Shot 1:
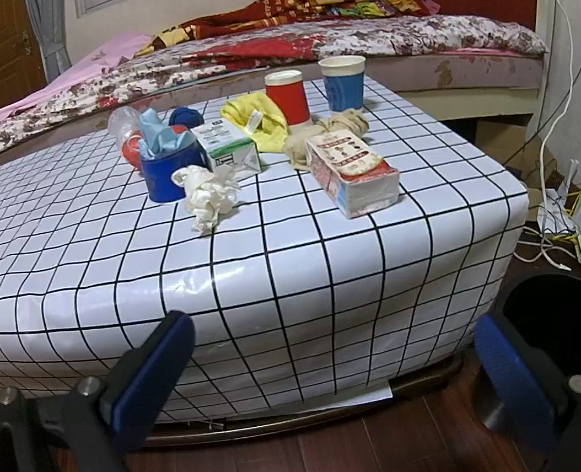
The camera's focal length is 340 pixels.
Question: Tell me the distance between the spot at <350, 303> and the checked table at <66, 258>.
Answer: 29.2 cm

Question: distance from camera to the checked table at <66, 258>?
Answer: 30.1 cm

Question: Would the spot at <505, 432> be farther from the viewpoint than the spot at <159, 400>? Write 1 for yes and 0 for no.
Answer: 1

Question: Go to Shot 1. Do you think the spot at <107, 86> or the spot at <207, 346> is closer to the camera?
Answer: the spot at <207, 346>

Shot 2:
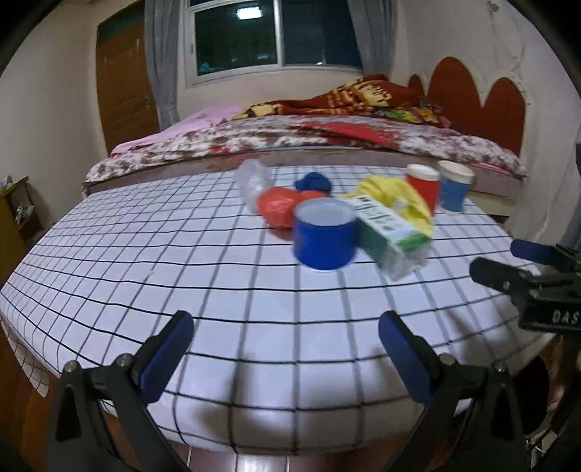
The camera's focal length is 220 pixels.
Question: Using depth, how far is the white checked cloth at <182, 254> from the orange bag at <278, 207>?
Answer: 13.7 cm

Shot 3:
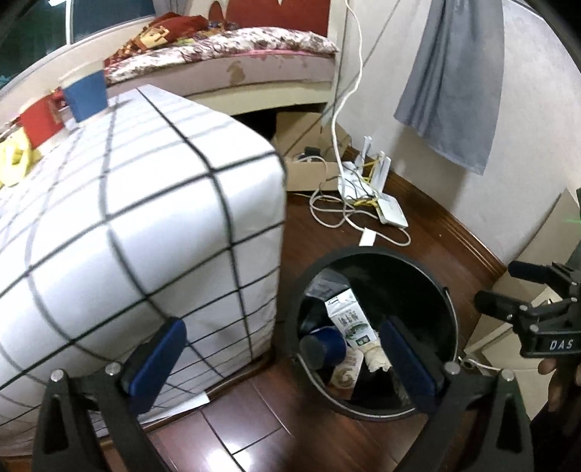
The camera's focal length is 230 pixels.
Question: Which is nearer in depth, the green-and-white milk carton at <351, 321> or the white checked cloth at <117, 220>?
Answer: the white checked cloth

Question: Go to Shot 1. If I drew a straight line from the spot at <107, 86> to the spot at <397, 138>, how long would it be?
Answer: 68.8 cm

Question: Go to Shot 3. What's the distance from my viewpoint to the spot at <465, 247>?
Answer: 66.3 cm

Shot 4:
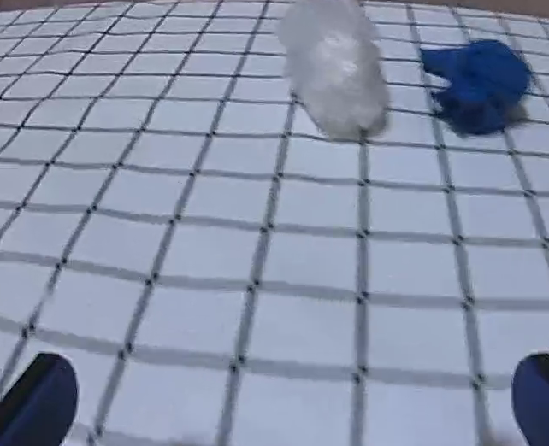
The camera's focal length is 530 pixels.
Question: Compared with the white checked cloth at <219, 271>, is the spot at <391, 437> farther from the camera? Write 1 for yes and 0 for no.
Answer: 0

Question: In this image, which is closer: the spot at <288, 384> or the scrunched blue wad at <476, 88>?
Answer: the spot at <288, 384>

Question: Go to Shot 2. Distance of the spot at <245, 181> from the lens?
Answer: 33.3 cm

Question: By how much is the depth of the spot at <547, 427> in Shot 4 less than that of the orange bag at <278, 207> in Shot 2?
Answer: 17.0 cm

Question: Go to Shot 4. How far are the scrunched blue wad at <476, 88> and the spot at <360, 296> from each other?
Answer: 15.0 cm

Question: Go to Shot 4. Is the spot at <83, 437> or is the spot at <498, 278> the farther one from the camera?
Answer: the spot at <498, 278>

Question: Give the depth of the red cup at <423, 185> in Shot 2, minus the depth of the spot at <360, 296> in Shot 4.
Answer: 4.3 cm

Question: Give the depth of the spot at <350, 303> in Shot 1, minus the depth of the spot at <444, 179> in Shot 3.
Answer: -38.1 cm

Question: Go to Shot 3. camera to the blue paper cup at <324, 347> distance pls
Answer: 36.1 cm

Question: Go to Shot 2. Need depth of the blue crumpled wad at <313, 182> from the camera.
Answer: 32.8 cm

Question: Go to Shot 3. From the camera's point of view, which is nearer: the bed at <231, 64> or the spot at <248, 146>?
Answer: the spot at <248, 146>

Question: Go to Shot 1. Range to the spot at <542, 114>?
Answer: 88.7 cm

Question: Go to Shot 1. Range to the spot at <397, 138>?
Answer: 39.3 cm

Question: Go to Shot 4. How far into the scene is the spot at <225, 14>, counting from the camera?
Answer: 44.9 cm

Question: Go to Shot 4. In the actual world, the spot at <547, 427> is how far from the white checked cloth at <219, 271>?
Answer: 15.9 cm

